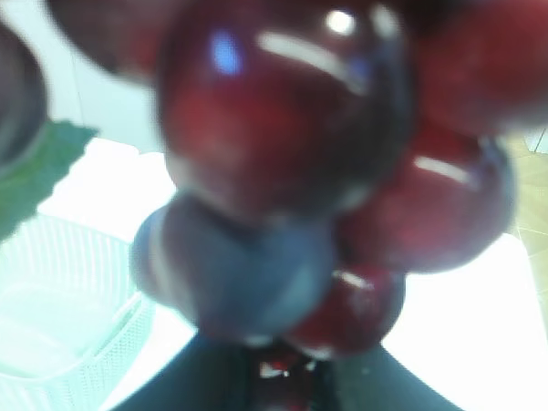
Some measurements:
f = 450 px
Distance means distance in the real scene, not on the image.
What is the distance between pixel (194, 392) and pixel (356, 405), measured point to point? Close to 24 millimeters.
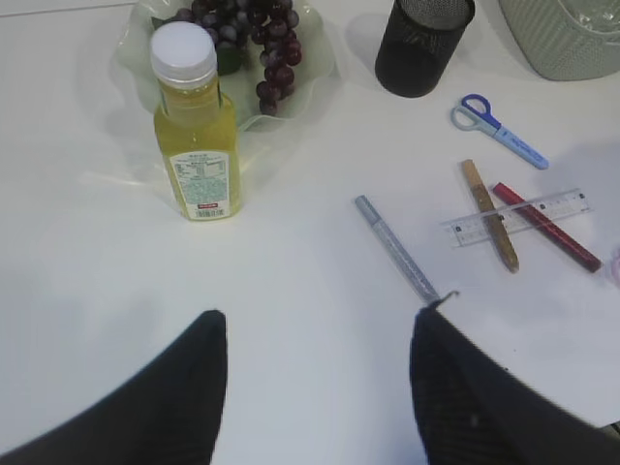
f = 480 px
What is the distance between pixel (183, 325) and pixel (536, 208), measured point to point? Close to 373 millimeters.
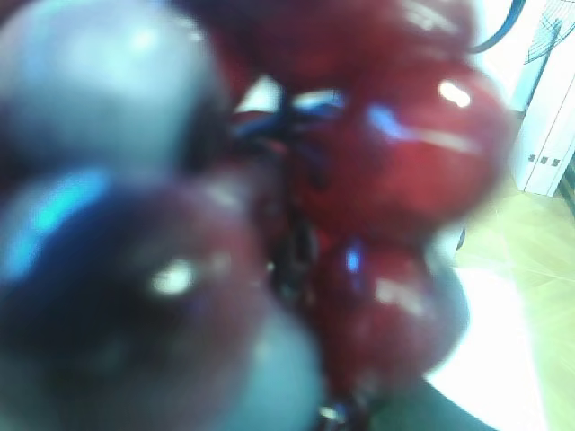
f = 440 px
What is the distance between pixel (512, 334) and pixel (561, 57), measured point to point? Close to 2387 millimeters.
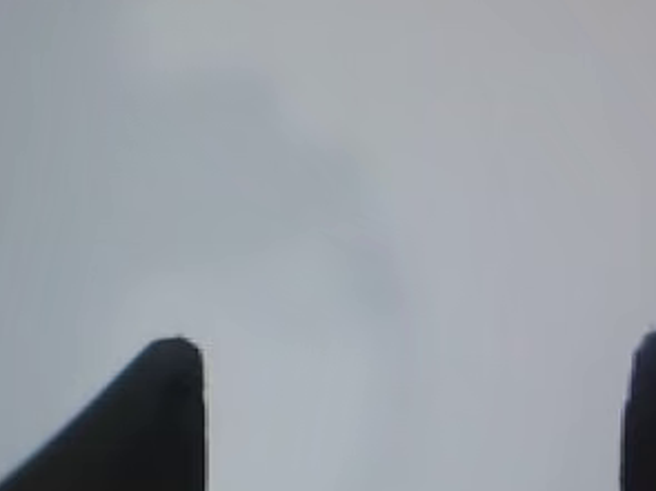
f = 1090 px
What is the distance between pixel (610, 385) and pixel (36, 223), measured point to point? Close to 217 millimeters.
